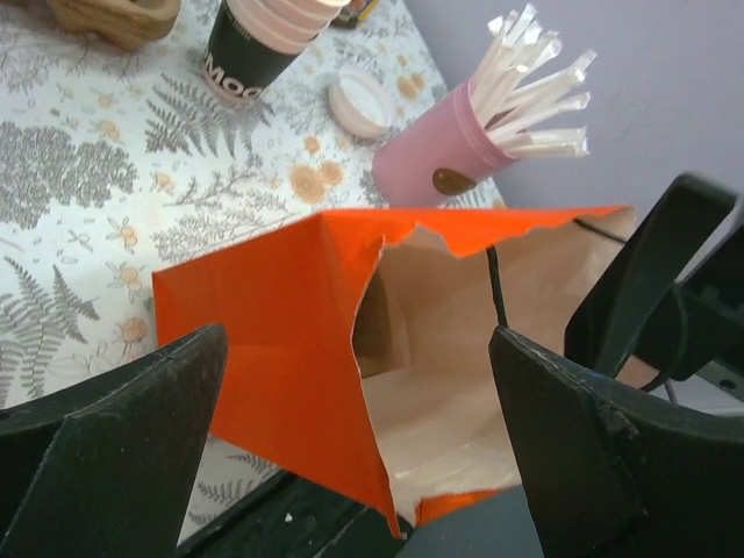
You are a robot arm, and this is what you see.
If a vertical crop line were drawn between the brown pulp cup carrier and the takeout coffee, which side, right or left, should you keep to retain the takeout coffee?
Answer:
Right.
Sliding the takeout coffee straight sideways in the image until it meets the brown pulp cup carrier, which direction would it travel: right or left?
Answer:
Left.
